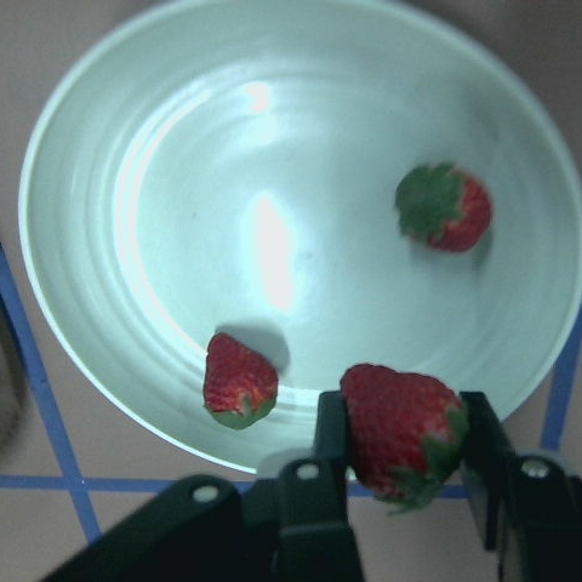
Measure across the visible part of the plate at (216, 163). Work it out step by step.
Physical size ≈ 19.0 cm
Opposite edges: (29, 276), (569, 160)
Apparent size = sqrt((569 - 29)^2 + (276 - 160)^2) = 552 px
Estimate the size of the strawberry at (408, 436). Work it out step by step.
Physical size ≈ 3.3 cm
Opposite edges: (399, 373), (419, 507)
Apparent size = sqrt((419 - 399)^2 + (507 - 373)^2) = 135 px
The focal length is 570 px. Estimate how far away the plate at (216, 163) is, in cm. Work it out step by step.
Depth = focal length * physical size / apparent size = 570 * 19.0 / 552 = 19.6 cm
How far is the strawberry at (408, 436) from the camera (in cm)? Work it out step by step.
Depth = focal length * physical size / apparent size = 570 * 3.3 / 135 = 13.9 cm
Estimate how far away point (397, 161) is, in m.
0.201
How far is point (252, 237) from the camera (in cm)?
21.7
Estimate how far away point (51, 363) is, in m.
0.256
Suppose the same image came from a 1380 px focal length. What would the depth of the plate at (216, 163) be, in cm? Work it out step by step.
Depth = focal length * physical size / apparent size = 1380 * 19.0 / 552 = 47.5 cm
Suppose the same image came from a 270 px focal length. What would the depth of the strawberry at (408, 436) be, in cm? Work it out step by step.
Depth = focal length * physical size / apparent size = 270 * 3.3 / 135 = 6.6 cm
